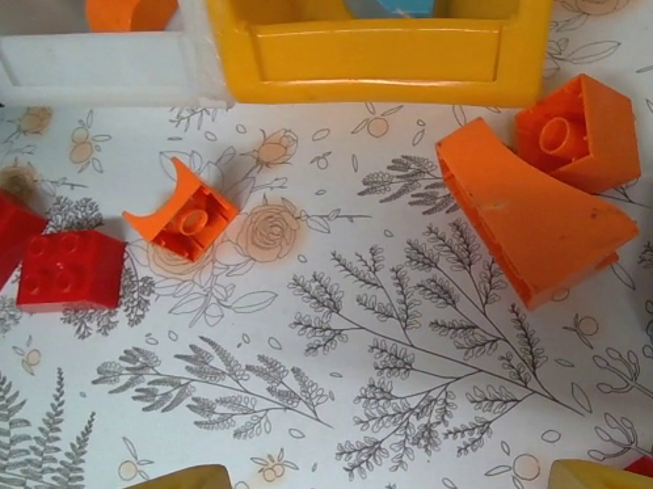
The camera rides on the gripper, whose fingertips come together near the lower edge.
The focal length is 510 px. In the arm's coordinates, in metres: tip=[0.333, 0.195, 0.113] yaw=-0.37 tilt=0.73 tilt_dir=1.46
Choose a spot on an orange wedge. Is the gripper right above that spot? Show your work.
Orange wedge: at (531, 220)
Where the gripper would land: (448, 459)
Offset right in the picture ≈ 0.034 m
Offset up in the picture ≈ 0.075 m
Picture right, in the arm's axes = (cos(yaw), sin(yaw)) = (cos(-0.37), sin(-0.37)) = (0.932, -0.362)
Picture up, in the arm's axes = (-sin(yaw), cos(yaw)) = (0.362, 0.932)
Move = offset right × picture right + offset up × picture up = 0.034 × (0.932, -0.362) + 0.075 × (0.362, 0.932) = (0.059, 0.058) m
Target = tip + move = (0.333, 0.195) + (0.059, 0.058) = (0.392, 0.253) m
Length of the move = √(0.059² + 0.058²) = 0.083 m
Lined up (within 0.02 m)? 0.083 ≥ 0.02, so no
